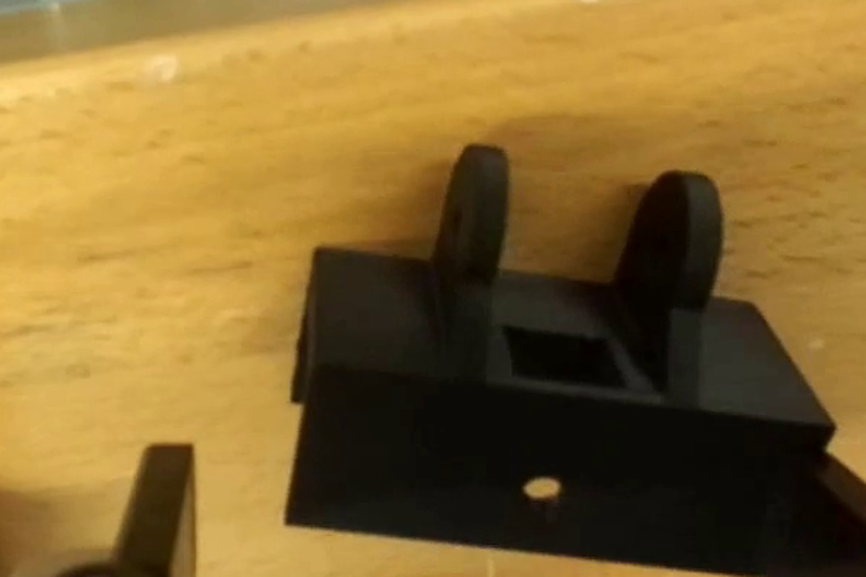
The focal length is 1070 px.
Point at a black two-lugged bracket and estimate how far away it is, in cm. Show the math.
Pixel: (558, 417)
Edge pixels: (302, 326), (805, 382)
Size in pixels = √((805 − 302)² + (382 − 326)²) = 506 px
Physical size ≈ 7.5 cm
Depth = focal length × physical size ÷ size in pixels = 1070 × 7.5 ÷ 506 = 15.9 cm
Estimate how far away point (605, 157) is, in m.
0.169
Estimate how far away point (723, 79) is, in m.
0.162
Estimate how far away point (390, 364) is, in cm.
15.0
